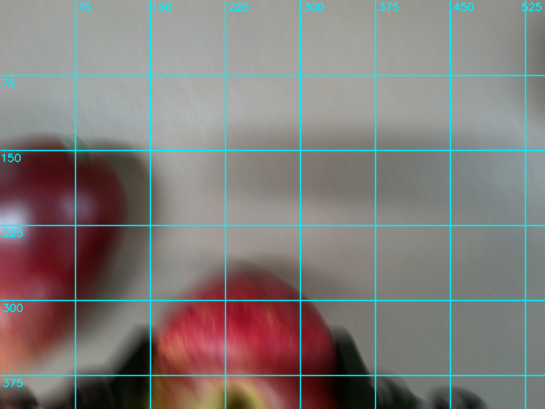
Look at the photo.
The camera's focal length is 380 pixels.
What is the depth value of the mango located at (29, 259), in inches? 5.1
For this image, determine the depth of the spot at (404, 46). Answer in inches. 6.3
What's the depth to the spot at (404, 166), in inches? 6.6
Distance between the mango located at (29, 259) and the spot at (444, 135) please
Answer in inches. 6.8
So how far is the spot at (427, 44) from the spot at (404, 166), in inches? 2.0
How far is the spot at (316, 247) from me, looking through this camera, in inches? 6.9
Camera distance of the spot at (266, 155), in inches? 6.7
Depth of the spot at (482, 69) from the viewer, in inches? 6.3
